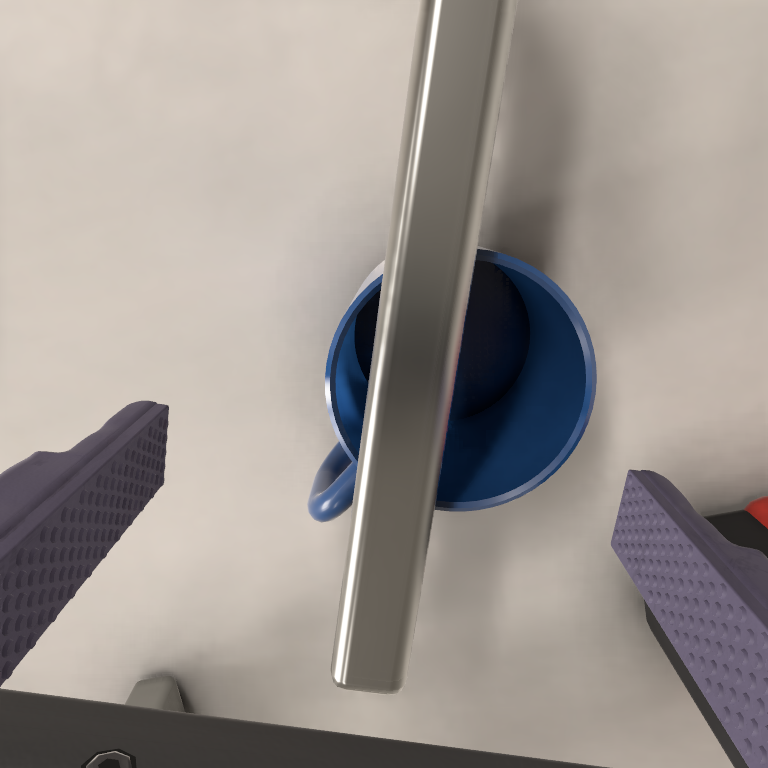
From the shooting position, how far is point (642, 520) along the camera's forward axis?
19.0 cm

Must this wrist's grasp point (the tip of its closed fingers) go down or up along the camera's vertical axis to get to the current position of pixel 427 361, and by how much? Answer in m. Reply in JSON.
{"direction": "up", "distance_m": 0.033}

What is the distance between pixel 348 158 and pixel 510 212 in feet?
0.245

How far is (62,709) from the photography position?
0.071 metres

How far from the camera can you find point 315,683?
1.244ft

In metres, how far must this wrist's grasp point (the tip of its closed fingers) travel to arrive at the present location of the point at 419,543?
0.033

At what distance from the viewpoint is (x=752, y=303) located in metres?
0.329

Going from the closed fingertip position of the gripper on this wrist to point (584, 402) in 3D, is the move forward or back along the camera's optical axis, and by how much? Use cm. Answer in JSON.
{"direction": "forward", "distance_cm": 3.6}

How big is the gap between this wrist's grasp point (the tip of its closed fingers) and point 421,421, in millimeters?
20

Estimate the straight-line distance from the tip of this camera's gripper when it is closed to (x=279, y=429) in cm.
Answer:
14.9

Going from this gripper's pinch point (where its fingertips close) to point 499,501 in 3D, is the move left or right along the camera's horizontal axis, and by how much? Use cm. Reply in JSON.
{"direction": "right", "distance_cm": 3.7}

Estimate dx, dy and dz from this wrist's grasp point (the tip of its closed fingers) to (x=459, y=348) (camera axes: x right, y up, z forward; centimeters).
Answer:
(1.9, 3.7, 0.9)

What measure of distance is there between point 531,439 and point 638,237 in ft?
0.372

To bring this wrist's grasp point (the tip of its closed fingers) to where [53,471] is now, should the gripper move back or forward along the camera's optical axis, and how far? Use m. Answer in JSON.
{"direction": "back", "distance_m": 0.059}

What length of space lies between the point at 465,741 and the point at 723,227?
0.287m

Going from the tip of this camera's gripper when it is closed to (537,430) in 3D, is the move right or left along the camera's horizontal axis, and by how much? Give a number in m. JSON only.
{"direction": "right", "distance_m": 0.055}

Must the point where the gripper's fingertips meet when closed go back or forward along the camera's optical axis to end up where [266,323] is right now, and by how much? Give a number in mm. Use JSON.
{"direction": "forward", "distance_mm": 127}

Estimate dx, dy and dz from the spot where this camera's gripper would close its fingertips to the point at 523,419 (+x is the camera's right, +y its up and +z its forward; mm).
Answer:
(54, 12, 89)

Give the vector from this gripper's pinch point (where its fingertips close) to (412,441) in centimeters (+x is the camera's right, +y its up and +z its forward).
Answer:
(0.6, 0.9, 1.3)

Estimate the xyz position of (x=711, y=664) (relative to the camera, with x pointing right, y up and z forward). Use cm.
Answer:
(6.5, -5.6, 14.4)
